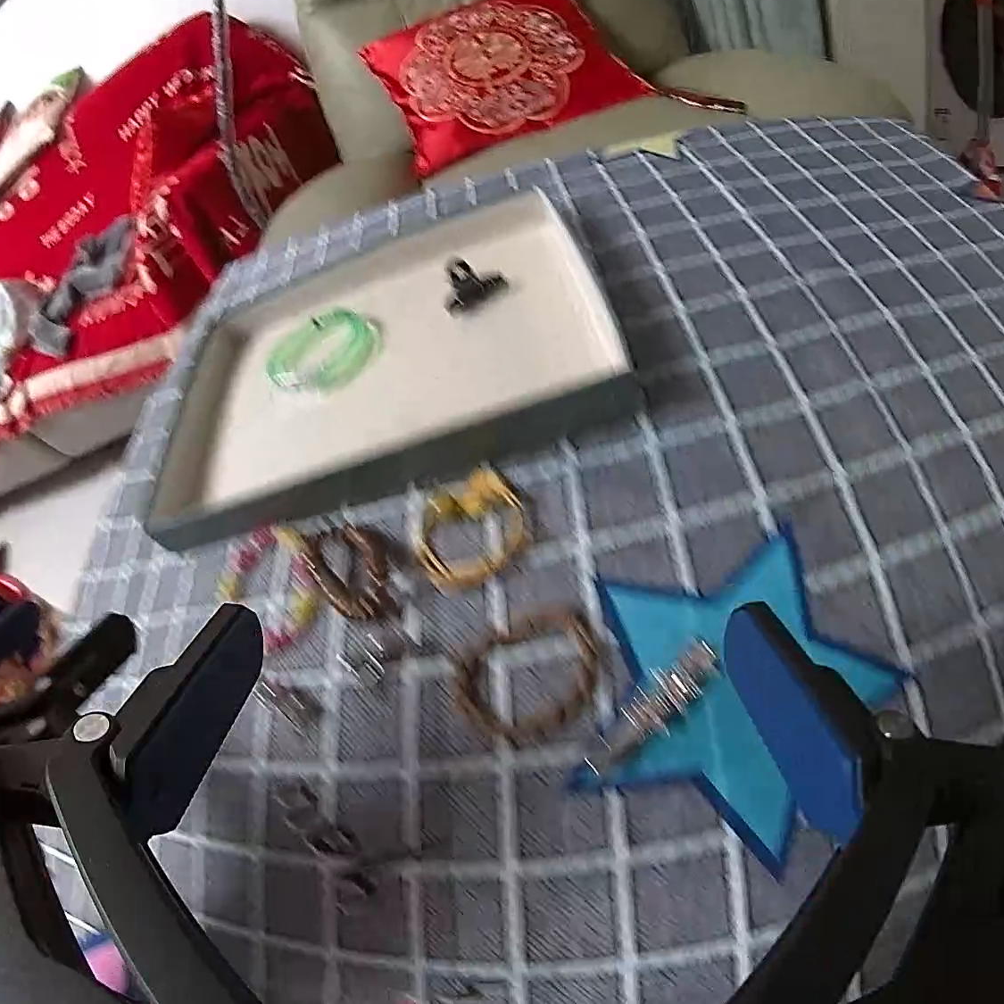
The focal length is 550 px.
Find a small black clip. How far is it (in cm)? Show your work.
Pixel: (472, 286)
Edges: (450, 286), (508, 287)
Size in pixels = √((508 - 450)² + (287 - 286)²) = 58 px
Actual size ≈ 3.9 cm
Distance = focal length · actual size / size in pixels = 550 · 3.9 / 58 = 37.0 cm
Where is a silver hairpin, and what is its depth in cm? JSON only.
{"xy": [672, 688], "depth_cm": 17.6}
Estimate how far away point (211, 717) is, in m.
0.08
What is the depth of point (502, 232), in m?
0.39
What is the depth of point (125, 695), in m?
0.26
